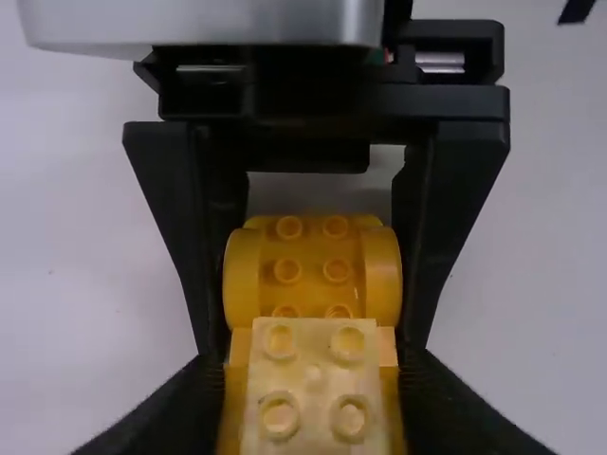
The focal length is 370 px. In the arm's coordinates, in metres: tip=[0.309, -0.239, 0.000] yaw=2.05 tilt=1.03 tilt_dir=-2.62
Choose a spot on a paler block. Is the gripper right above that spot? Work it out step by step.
Paler block: pixel (313, 384)
Going straight down, the gripper lands at: (313, 365)
Offset right in the image ~ 0.000 m
Offset up in the image ~ -0.006 m
Image right, in the arm's axes = (cos(yaw), sin(yaw)) = (cos(2.05), sin(2.05)) = (-0.461, 0.887)
Image up, in the arm's axes = (-sin(yaw), cos(yaw)) = (-0.887, -0.461)
Move = offset right * image right + offset up * image up = 0.000 * (-0.461, 0.887) + (-0.006) * (-0.887, -0.461) = (0.005, 0.003) m
Target = tip + move = (0.309, -0.239) + (0.005, 0.003) = (0.314, -0.236) m
Length of the move = sqrt(0.005**2 + 0.003**2) = 0.006 m
Lined up (within 0.02 m)? 0.006 < 0.02, so yes
